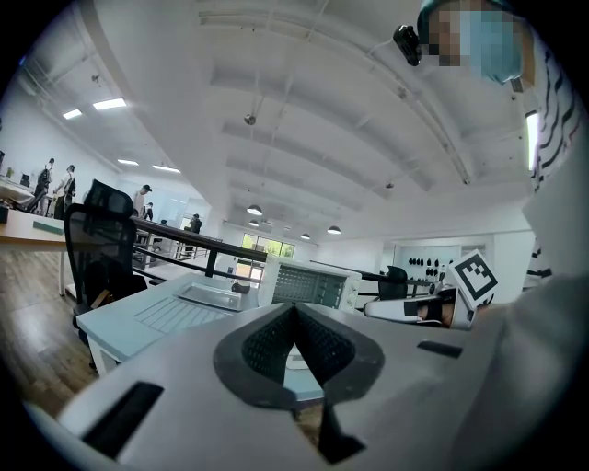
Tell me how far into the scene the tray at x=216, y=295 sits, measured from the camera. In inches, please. ~24.1 inches
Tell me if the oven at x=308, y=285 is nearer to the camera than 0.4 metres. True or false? false
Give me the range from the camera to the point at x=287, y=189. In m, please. ~4.785 metres
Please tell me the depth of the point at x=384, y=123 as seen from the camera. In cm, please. ~191.3 centimetres
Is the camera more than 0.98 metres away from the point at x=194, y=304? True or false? false
